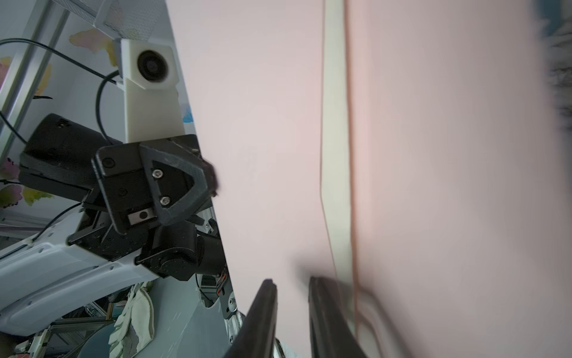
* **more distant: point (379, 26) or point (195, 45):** point (195, 45)
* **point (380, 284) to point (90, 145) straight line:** 25.0 cm
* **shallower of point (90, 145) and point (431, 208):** point (431, 208)
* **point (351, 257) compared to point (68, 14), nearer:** point (351, 257)
